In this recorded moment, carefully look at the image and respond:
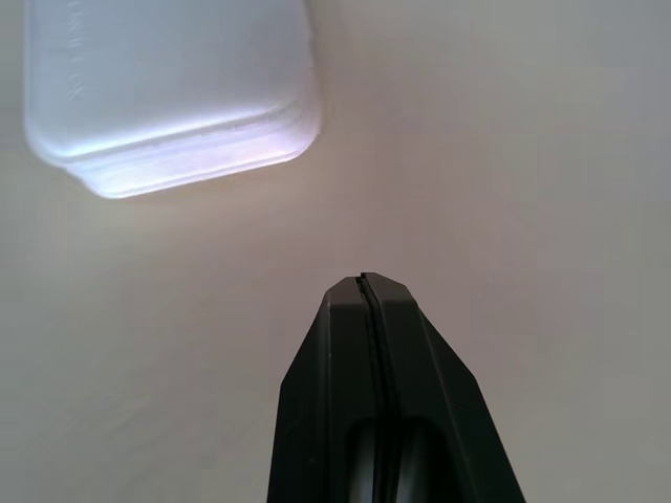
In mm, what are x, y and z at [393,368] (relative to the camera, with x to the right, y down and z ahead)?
(9, 17, 61)

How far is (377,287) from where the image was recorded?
78 millimetres

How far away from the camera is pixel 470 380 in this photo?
2.47 inches

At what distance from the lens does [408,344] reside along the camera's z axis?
6.4 centimetres

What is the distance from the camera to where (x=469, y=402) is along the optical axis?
0.059 metres

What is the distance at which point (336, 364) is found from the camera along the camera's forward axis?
0.207ft

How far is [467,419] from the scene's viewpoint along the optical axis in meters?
0.057

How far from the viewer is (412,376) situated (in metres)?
0.060

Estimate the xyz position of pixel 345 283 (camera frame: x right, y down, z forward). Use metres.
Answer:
(0.003, 0.006, 0.083)

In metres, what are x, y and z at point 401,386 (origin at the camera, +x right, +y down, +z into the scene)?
(0.010, 0.019, 0.059)

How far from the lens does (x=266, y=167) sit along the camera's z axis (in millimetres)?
143

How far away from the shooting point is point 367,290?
0.254 ft
